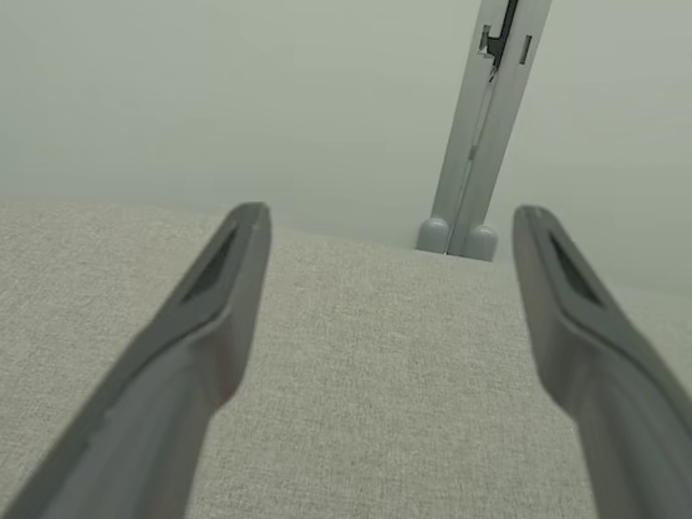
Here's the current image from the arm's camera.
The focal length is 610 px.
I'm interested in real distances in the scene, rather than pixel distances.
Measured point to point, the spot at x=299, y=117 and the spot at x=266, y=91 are five centimetres apart.
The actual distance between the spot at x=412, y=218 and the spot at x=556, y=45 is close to twenty-nine centimetres.
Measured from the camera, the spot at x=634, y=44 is sixty-nine centimetres away.
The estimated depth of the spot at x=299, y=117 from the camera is seventy-six centimetres.
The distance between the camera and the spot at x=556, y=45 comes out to seventy centimetres.
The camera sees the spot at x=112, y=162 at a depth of eighty centimetres.
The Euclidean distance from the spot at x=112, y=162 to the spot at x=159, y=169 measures six centimetres.
